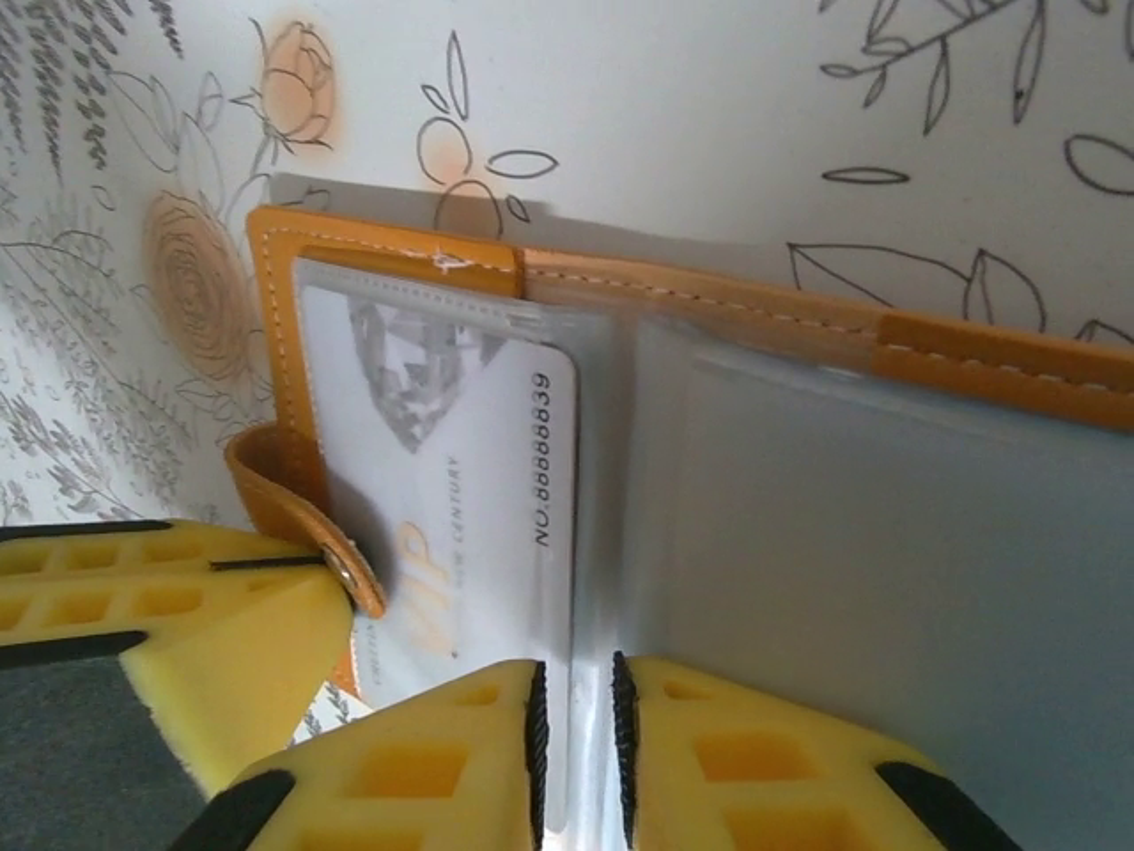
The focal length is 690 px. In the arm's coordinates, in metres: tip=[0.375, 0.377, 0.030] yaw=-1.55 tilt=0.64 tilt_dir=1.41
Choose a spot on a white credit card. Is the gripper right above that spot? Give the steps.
White credit card: pixel (447, 417)
Going straight down, the gripper lands at: (602, 668)
Gap right in the image: about -0.023 m
Gap up in the image: about 0.033 m
Image right, in the arm's axes = (cos(yaw), sin(yaw)) = (cos(-1.55), sin(-1.55)) = (0.021, -1.000)
Image up, in the arm's axes = (-sin(yaw), cos(yaw)) = (1.000, 0.021)
Move = gap right * image right + gap up * image up = -0.023 * (0.021, -1.000) + 0.033 * (1.000, 0.021) = (0.033, 0.024) m
New position = tip + move = (0.375, 0.377) + (0.033, 0.024) = (0.408, 0.401) m
Length of the move = sqrt(0.033^2 + 0.024^2) = 0.041 m
Lined up (within 0.02 m)? 0.041 >= 0.02, so no
